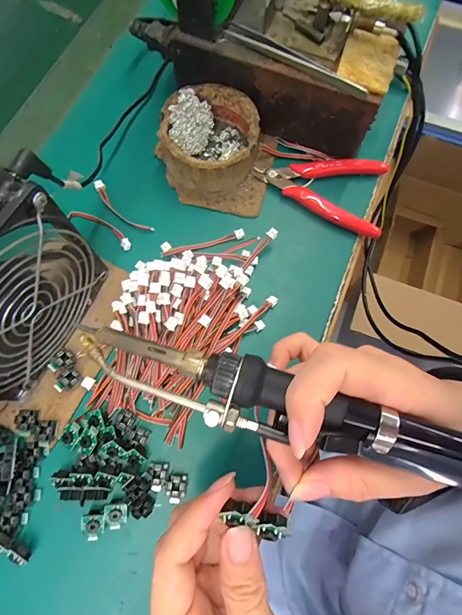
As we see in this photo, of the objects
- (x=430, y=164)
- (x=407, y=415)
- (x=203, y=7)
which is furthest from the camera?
(x=430, y=164)

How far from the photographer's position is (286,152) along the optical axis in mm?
327

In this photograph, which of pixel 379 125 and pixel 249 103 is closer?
pixel 249 103

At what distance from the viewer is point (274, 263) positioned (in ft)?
0.990

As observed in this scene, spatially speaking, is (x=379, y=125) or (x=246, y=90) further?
(x=379, y=125)

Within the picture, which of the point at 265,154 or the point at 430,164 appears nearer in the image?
the point at 265,154

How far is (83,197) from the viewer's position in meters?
0.307

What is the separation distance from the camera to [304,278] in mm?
296

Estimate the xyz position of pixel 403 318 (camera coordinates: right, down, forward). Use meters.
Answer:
(0.451, 0.030, 0.889)

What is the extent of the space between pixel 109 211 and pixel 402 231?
3.579 ft

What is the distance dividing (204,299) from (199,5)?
0.219m

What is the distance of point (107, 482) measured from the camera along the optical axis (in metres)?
0.237

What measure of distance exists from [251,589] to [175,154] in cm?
28.1

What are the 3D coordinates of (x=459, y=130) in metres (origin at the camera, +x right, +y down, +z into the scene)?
(0.559, -0.433, 0.833)

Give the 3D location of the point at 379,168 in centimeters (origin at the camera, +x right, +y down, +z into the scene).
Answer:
(13.9, -13.1, 31.9)

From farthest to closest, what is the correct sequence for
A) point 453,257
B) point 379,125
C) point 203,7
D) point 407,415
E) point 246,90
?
point 453,257 → point 379,125 → point 246,90 → point 203,7 → point 407,415

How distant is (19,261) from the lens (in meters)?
0.189

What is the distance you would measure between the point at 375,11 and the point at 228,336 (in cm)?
26.6

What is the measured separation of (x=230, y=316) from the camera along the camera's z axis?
0.887ft

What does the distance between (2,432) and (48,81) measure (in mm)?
341

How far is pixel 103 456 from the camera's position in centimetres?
24.4

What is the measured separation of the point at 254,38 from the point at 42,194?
215 mm

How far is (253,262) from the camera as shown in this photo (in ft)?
0.953
